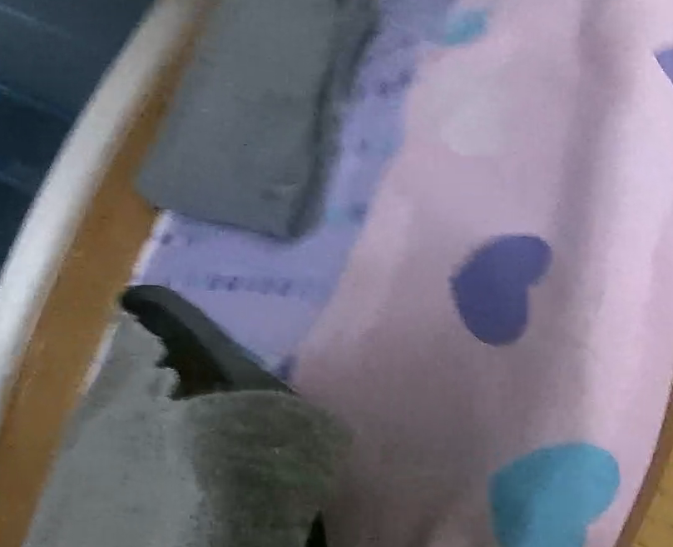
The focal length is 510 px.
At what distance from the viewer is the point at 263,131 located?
0.315 m

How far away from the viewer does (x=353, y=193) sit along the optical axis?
0.280 meters

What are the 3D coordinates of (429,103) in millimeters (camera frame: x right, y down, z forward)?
(51, -93, 265)

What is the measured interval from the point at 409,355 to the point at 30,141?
515mm

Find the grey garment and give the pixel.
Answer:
[261,464]

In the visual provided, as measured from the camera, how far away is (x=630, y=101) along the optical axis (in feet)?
0.562

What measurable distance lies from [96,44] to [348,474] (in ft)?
1.917

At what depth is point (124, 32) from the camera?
21.92 inches

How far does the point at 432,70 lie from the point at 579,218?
14.7 centimetres

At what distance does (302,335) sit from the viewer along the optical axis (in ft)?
0.833

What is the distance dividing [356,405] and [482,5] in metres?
0.242

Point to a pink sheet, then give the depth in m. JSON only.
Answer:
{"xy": [551, 197], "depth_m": 0.183}

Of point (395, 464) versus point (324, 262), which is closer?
point (395, 464)

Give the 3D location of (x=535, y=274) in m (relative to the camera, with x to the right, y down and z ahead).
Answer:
(0.071, -0.002, 0.173)

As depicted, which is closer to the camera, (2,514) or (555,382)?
(555,382)

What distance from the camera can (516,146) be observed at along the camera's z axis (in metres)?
0.206

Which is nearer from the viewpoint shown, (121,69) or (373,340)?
(373,340)

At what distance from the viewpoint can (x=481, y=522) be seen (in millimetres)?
143

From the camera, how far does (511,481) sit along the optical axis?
143mm
